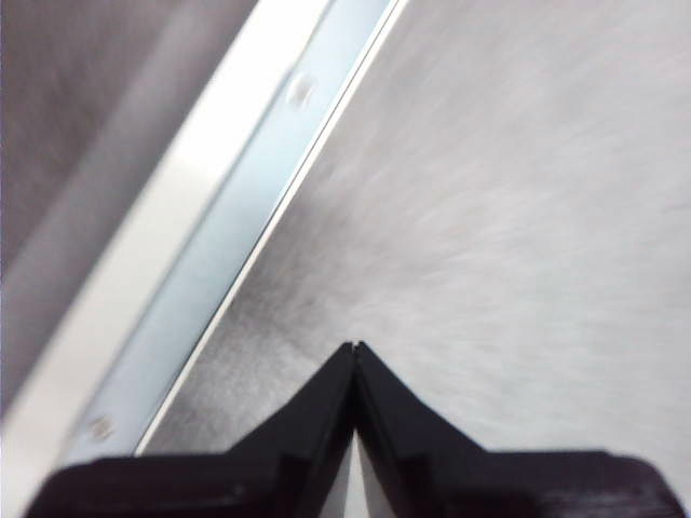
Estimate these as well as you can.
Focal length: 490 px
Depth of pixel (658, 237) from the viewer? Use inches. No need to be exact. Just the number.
9
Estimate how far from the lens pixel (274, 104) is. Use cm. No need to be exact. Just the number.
17
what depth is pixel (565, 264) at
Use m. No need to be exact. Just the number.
0.22
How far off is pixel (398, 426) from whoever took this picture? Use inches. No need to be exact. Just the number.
3
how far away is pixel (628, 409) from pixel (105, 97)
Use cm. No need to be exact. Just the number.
26
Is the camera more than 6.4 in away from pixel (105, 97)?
Yep.
